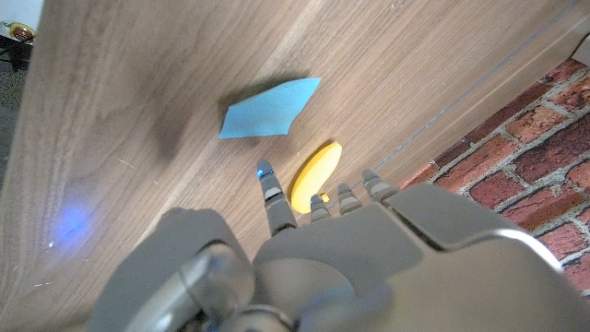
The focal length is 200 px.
Work out how far the point at column 143, row 121 is from the camera's viewpoint.
Options: 58.6 centimetres | 30.1 centimetres | 15.5 centimetres | 114.0 centimetres
15.5 centimetres
Which one's further back, the blue sticky note seen at column 268, row 109 or the yellow toy banana seen at column 316, row 173?
Options: the blue sticky note | the yellow toy banana
the yellow toy banana
Depth of the point at column 147, row 200 from the viewer?
Options: 32.5 centimetres | 49.1 centimetres | 21.6 centimetres | 73.9 centimetres
21.6 centimetres
Between the point at column 301, row 163 and the point at column 387, row 133, which is further from where the shot was taken?
Options: the point at column 387, row 133 | the point at column 301, row 163
the point at column 387, row 133
